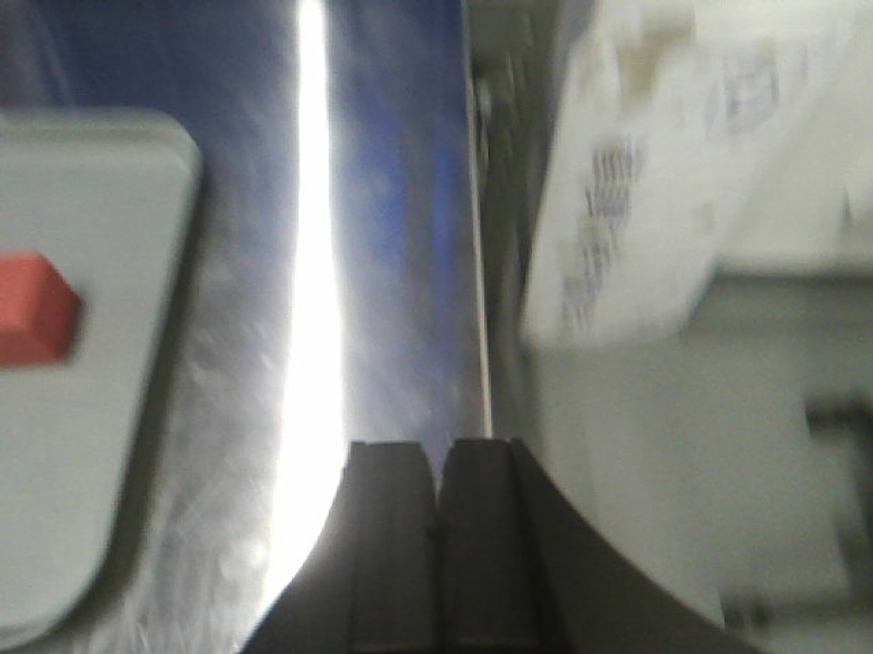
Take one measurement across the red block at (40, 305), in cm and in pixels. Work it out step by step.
Actual size ≈ 4.3 cm
Edges: (40, 255), (40, 364)
Apparent size = 364 - 255 = 109 px
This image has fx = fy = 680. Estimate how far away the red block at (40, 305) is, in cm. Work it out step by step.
Depth = focal length · actual size / apparent size = 680 · 4.3 / 109 = 26.8 cm
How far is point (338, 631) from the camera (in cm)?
7.3
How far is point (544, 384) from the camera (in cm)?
118.1
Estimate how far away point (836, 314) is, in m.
1.241
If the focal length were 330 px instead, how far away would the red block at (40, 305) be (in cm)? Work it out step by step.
Depth = focal length · actual size / apparent size = 330 · 4.3 / 109 = 13.0 cm
